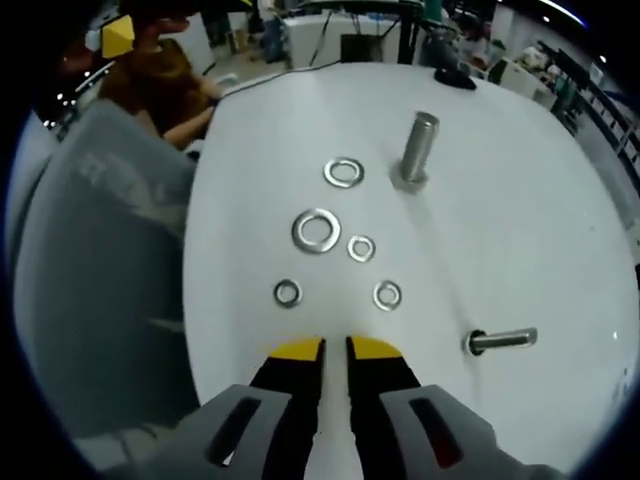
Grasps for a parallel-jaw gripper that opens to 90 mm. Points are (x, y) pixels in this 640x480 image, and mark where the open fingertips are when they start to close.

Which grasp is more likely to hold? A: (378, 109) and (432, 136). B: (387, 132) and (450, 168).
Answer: B

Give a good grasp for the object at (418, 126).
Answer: [[400, 137], [433, 163]]

